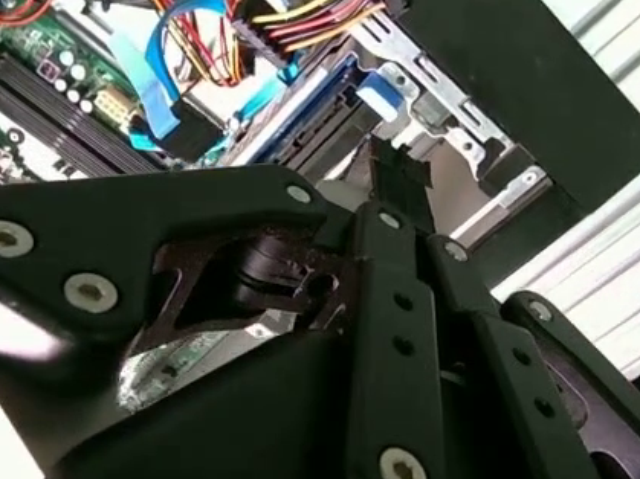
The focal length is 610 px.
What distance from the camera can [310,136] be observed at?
0.758ft

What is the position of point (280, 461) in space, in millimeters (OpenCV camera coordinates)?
(-4, 25, 69)

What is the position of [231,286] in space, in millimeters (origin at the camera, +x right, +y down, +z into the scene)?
(-16, 8, 112)

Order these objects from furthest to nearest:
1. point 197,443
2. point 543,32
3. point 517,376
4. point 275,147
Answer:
point 275,147
point 543,32
point 517,376
point 197,443

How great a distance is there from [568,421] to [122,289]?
0.063m

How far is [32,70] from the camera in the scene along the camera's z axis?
36.4 cm

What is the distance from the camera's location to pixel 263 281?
112mm

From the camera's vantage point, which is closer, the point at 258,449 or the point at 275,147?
the point at 258,449

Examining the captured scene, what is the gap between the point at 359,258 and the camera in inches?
4.04

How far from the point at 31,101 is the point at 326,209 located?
31.8 centimetres

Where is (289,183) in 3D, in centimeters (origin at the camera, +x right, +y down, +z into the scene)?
(-0.6, -1.1, 11.6)

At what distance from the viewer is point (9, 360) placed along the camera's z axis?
0.227ft

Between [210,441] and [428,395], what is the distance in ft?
0.091

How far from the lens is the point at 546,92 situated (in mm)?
195

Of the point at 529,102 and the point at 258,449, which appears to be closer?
the point at 258,449

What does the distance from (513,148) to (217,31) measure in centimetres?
17.3

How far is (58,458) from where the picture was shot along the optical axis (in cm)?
6.6

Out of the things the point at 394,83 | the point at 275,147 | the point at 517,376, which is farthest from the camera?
the point at 275,147

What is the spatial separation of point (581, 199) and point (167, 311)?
6.53 inches

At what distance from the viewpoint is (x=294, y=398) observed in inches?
3.05

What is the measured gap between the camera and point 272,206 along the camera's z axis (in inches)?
4.20

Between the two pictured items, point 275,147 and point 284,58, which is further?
point 275,147

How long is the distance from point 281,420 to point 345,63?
172mm
